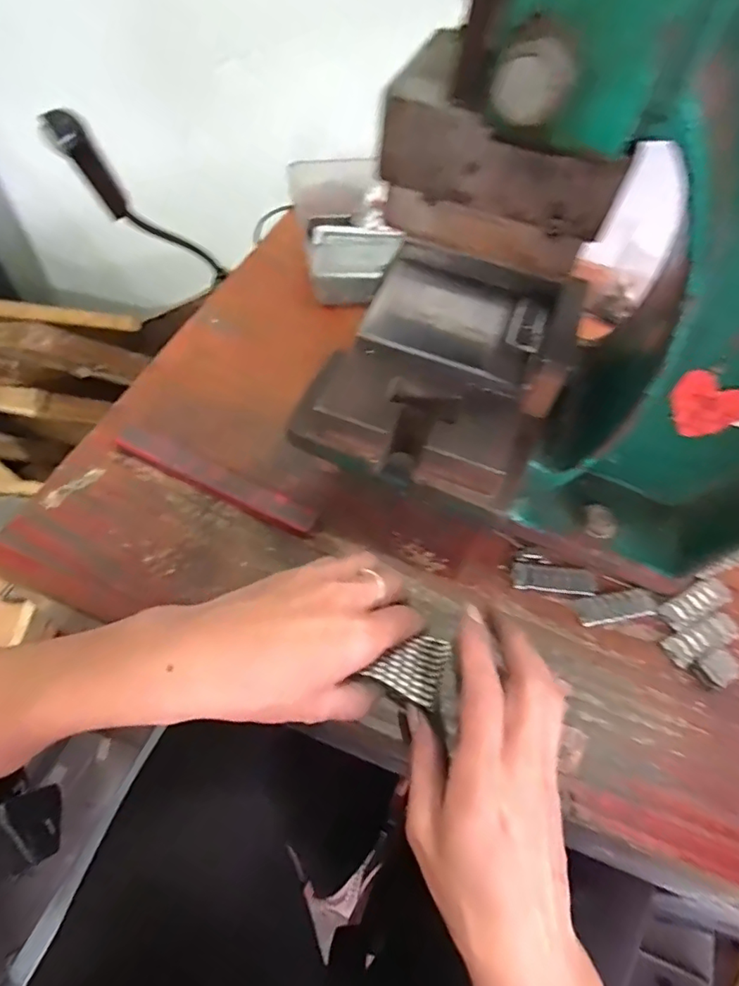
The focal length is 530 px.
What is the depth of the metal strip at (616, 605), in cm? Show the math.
Opposite edges: (577, 617), (657, 600)
True span ≈ 5.3 cm
Span in the image = √((657 − 577)² + (617 − 600)²) = 82 px
Distance = focal length × true span / span in the image = 530 × 5.3 / 82 = 34.3 cm
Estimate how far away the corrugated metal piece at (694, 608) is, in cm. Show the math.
Opposite edges: (663, 622), (724, 585)
True span ≈ 4.6 cm
Span in the image = √((724 − 663)² + (622 − 585)²) = 71 px
Distance = focal length × true span / span in the image = 530 × 4.6 / 71 = 34.3 cm
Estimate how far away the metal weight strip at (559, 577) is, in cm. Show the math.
Opposite edges: (509, 574), (597, 586)
True span ≈ 5.8 cm
Span in the image = √((597 − 509)² + (586 − 574)²) = 89 px
Distance = focal length × true span / span in the image = 530 × 5.8 / 89 = 34.5 cm
